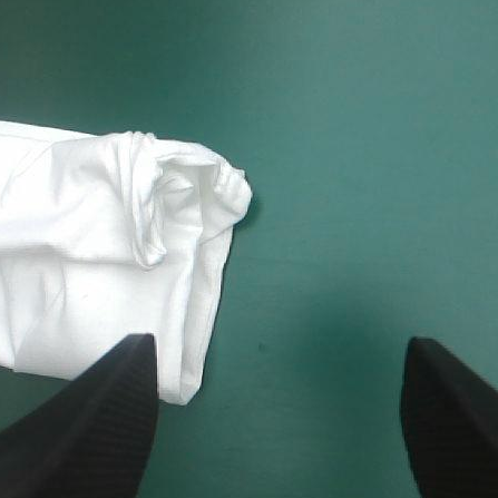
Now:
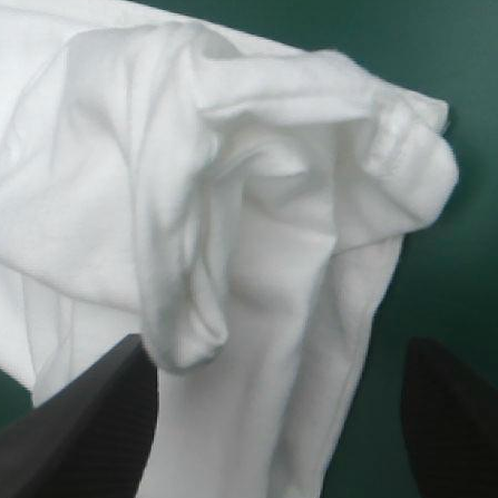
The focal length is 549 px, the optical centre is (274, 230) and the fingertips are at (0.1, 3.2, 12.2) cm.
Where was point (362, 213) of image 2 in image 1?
[212, 220]
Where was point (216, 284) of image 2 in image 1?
[159, 231]
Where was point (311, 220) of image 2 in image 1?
[190, 220]
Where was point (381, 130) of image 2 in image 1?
[220, 173]
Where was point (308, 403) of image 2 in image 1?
[193, 318]
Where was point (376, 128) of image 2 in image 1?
[218, 171]
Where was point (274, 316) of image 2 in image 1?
[177, 264]
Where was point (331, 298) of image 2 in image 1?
[200, 264]
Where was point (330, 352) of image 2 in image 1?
[202, 292]
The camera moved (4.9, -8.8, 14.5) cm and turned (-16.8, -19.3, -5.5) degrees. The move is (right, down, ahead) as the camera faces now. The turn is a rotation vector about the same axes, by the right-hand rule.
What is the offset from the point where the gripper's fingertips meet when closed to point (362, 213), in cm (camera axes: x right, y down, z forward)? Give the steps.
Same point in image 1: (212, 220)
Lens distortion: small
Without the rotation = (212, 220) rotated by (16.8, 19.3, 5.5) degrees = (412, 53)
Shift in y = 53 - 213 = -160 px
Pixels from centre = 53 - 230 = -177 px
Depth = (focal length * move down - pixels from centre * move ahead) / shift = (549 * (-8.8) - (-177) * 14.5) / (-160) = (-4831.2 - (-2566.5)) / (-160) = -2264.7 / (-160) = 14.2 cm
Right of the camera = (x - centre x) * depth / focal length = (362 - 274) * 14.2 / 549 = 2.3 cm
Down from the camera = (y - centre y) * depth / focal length = (213 - 230) * 14.2 / 549 = -0.4 cm
Offset = (right, down, depth) - fingertips = (2.3, -0.4, 14.2) - (0.1, 3.2, 12.2) = (2.2, -3.6, 2.0) cm
Between the fingers? no
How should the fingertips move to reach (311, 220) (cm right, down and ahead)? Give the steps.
Same point in image 1: (190, 220)
Lens distortion: small
Without the rotation = (190, 220) rotated by (16.8, 19.3, 5.5) degrees = (388, 52)
Shift in y = 52 - 220 = -168 px
Pixels from centre = 52 - 230 = -178 px
Depth = (focal length * move down - pixels from centre * move ahead) / shift = (549 * (-8.8) - (-178) * 14.5) / (-168) = (-4831.2 - (-2581)) / (-168) = -2250.2 / (-168) = 13.4 cm
Right of the camera = (x - centre x) * depth / focal length = (311 - 274) * 13.4 / 549 = 0.9 cm
Down from the camera = (y - centre y) * depth / focal length = (220 - 230) * 13.4 / 549 = -0.2 cm
Offset = (right, down, depth) - fingertips = (0.9, -0.2, 13.4) - (0.1, 3.2, 12.2) = (0.8, -3.4, 1.2) cm
Between the fingers? no
